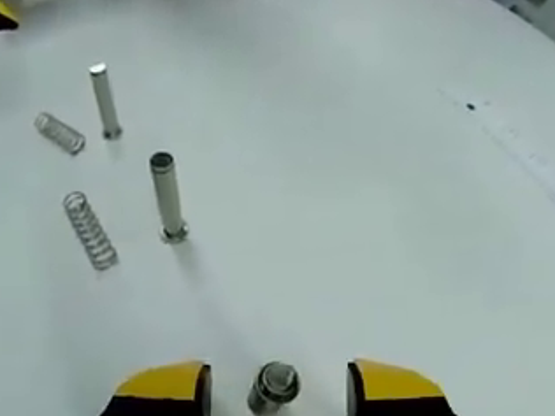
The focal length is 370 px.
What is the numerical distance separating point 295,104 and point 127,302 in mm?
209

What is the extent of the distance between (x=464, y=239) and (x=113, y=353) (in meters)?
0.228

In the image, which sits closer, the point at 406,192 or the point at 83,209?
the point at 83,209

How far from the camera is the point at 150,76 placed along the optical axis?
1.028ft

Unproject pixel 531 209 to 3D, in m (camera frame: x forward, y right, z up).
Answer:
(0.263, 0.215, -0.002)

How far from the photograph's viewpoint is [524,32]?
0.644 meters

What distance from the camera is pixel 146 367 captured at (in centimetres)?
16.0

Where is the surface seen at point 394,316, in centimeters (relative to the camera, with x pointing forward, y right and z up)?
(19.3, 6.5, -6.0)

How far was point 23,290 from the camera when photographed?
17.2 centimetres

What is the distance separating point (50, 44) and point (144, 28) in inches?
4.65

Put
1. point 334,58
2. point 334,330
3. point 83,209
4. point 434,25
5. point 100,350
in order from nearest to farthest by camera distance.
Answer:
1. point 100,350
2. point 334,330
3. point 83,209
4. point 334,58
5. point 434,25

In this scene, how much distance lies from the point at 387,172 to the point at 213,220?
0.132 metres

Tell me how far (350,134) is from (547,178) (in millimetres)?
209

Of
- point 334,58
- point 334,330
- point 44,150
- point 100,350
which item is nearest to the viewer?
point 100,350

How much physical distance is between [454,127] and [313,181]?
169 mm

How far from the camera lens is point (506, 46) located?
529mm

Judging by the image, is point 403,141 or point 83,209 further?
point 403,141

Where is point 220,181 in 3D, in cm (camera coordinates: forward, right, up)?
(24.1, -3.7, 1.7)

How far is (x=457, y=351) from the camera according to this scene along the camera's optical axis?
0.181m

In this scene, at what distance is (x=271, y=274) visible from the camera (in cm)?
20.2

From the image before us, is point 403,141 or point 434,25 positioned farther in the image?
point 434,25

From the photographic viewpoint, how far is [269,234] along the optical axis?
21.9cm

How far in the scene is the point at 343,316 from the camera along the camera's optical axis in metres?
0.190
